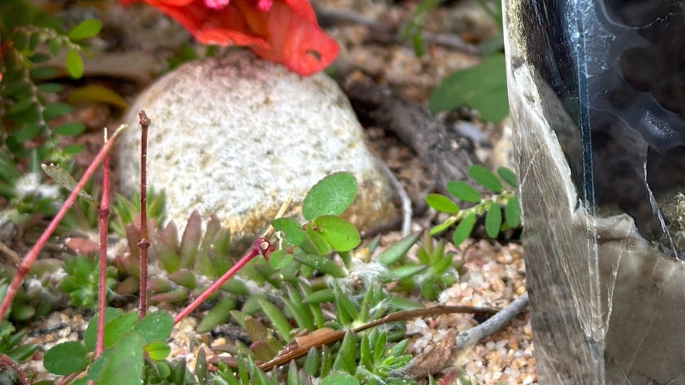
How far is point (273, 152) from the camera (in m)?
0.566
